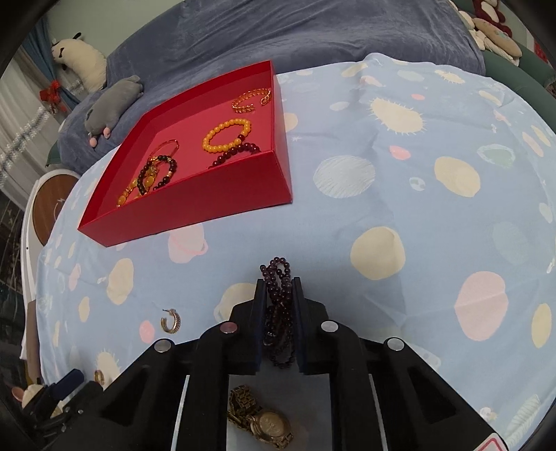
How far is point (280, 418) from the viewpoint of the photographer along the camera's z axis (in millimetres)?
87

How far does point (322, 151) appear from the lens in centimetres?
17.7

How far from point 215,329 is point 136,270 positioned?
150 millimetres

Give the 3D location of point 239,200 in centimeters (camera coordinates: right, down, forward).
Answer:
(-2.8, -2.4, 15.2)

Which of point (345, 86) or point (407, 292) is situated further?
point (345, 86)

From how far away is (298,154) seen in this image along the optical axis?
184 mm

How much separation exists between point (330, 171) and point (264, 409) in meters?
0.173

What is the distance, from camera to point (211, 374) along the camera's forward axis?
5.3 cm

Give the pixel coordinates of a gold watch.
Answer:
(267, 421)

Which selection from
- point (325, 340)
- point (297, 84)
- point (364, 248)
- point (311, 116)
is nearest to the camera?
point (325, 340)

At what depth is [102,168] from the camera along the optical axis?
0.376 metres

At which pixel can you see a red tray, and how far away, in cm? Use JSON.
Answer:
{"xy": [215, 197], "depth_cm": 14.8}

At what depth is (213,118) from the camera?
0.275 m

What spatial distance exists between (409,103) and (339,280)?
0.751ft

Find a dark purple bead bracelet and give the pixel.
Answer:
[278,305]

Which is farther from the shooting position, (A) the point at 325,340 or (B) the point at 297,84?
(B) the point at 297,84

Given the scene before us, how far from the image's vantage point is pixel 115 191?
0.232 m

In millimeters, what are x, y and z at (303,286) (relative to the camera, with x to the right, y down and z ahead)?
(14, 32, 126)

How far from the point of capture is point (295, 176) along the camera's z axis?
0.171 m

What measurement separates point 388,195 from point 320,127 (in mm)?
105
